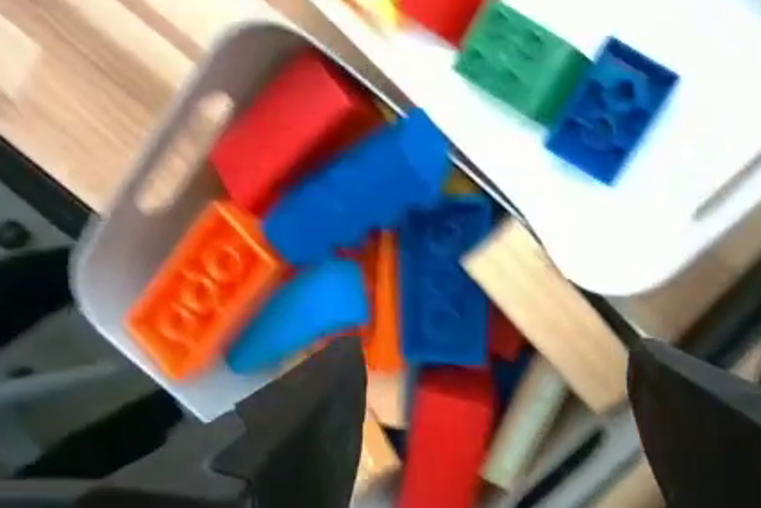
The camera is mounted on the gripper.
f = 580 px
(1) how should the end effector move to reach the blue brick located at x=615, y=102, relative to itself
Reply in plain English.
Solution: Looks like 5.4 cm to the right, 3.4 cm up and 14.1 cm forward.
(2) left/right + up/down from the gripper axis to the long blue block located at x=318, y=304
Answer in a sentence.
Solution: The gripper should go 6.0 cm to the left and 3.5 cm down.
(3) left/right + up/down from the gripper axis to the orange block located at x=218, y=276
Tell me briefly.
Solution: Go 9.8 cm to the left and 2.5 cm down.
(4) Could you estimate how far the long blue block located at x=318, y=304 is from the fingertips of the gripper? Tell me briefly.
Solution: roughly 12.3 cm
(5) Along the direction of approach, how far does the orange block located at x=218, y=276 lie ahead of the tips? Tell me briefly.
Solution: 10.5 cm in the pointing direction.
